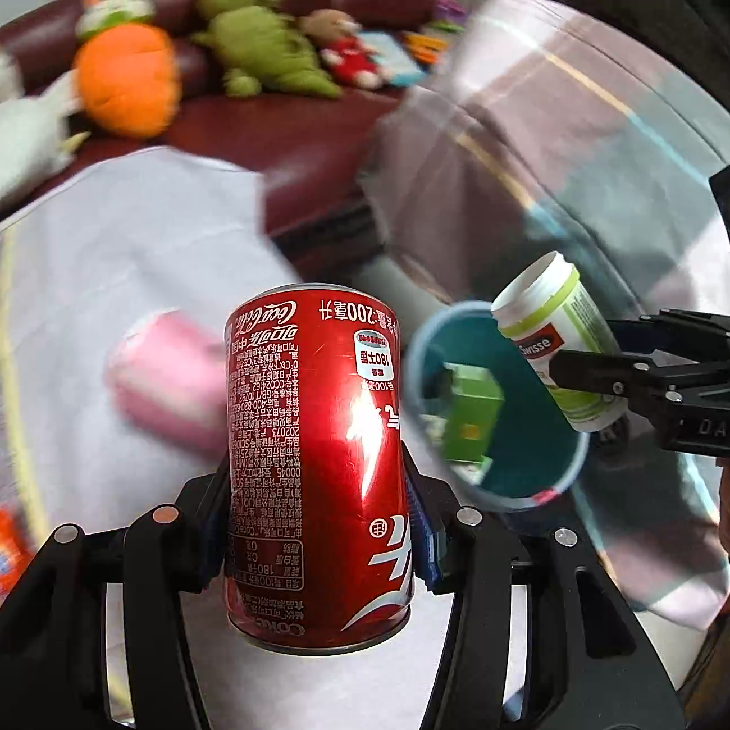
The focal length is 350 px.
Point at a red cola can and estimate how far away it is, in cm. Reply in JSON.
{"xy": [315, 459], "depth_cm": 7.7}
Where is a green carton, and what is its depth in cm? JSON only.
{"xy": [472, 411], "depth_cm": 37.2}
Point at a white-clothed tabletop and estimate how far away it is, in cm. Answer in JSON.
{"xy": [168, 225], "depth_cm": 29.2}
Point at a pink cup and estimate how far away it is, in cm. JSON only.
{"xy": [171, 382], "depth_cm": 15.7}
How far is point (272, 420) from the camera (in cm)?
8.2
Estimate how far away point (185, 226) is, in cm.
29.3
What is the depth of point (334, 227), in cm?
64.0
